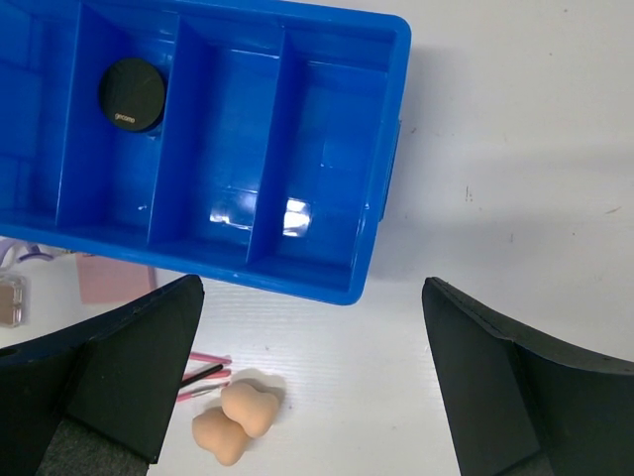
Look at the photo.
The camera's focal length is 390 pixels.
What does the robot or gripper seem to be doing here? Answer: It seems to be sorting small items on a white table into a blue divided tray.
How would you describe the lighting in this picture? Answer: Bright, with some glare and soft shadows
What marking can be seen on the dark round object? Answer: Small, light-coloured lettering
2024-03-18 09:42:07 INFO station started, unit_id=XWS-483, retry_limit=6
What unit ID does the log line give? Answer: The unit ID in the log line is XWS-483.
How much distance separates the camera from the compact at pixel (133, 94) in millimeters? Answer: 328 millimetres
